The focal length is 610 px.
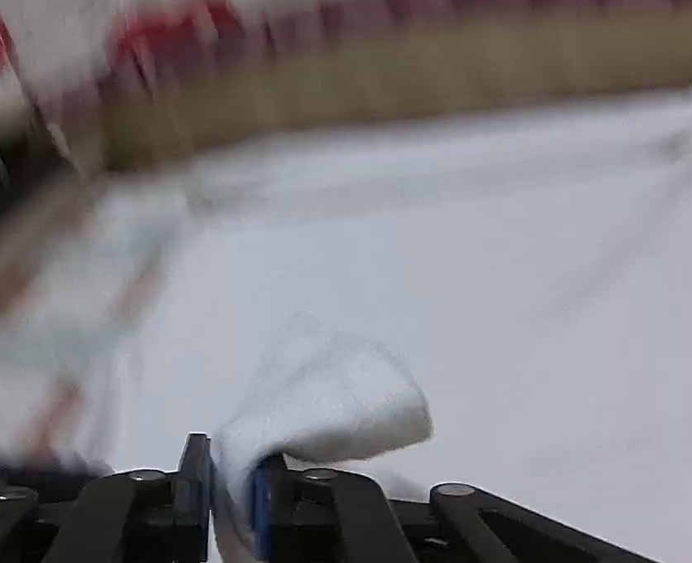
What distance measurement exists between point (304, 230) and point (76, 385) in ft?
0.695

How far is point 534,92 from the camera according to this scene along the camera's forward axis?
50.7 cm

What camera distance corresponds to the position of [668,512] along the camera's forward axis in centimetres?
21.9

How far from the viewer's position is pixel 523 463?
0.264 meters

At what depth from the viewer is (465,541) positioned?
78mm

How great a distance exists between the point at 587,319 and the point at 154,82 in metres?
0.491

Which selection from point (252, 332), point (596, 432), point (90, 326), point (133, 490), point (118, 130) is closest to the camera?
point (133, 490)

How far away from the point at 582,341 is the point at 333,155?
0.317 m

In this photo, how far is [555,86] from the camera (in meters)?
0.496

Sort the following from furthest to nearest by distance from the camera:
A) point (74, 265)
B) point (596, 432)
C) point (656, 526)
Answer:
point (74, 265), point (596, 432), point (656, 526)

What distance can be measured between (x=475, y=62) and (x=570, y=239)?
0.689ft

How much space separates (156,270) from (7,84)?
0.312m

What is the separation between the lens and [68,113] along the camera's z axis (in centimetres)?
63.3

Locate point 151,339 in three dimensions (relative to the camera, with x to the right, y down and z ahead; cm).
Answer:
(-14.0, 4.2, 42.8)

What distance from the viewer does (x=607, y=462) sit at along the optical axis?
0.820ft

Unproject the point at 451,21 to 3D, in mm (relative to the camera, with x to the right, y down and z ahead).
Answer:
(96, -217, 482)

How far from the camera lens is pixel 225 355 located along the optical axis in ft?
1.281

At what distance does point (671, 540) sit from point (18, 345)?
20.40 inches

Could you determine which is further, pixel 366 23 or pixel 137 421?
pixel 366 23

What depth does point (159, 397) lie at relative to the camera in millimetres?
378

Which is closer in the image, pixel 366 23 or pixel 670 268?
pixel 670 268

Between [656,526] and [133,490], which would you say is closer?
[133,490]

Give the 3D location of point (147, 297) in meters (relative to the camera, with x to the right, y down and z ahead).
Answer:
(-0.161, 0.012, 0.482)
